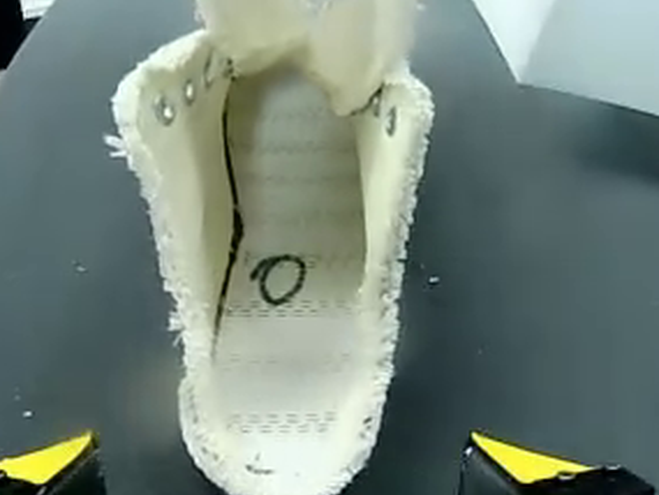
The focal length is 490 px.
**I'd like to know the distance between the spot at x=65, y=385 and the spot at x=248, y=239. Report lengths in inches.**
Around 4.1 in.

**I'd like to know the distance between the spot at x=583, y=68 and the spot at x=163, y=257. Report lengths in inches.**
Around 12.8 in.

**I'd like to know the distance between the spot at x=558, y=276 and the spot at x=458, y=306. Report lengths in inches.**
Around 2.6 in.

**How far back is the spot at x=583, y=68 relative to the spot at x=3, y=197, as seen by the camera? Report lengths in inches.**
Around 3.3 in.

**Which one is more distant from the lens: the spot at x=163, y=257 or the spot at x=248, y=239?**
The spot at x=248, y=239.

